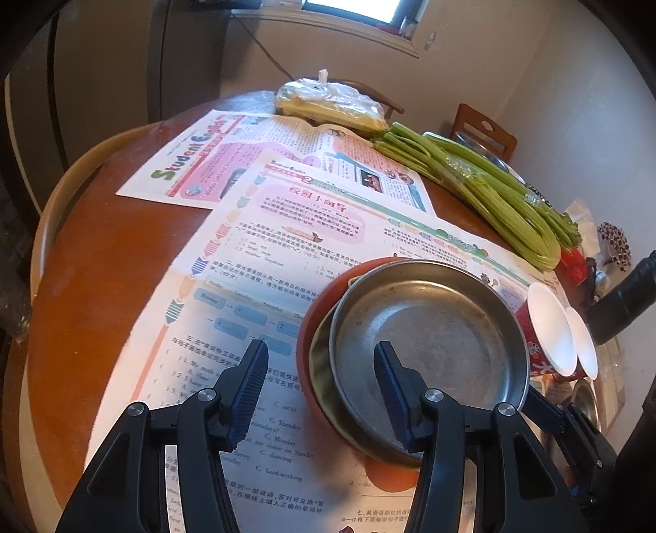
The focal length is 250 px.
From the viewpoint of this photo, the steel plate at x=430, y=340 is 15.7 cm away.
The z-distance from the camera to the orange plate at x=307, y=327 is 14.4 cm.
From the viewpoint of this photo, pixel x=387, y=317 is 16.1 cm away.
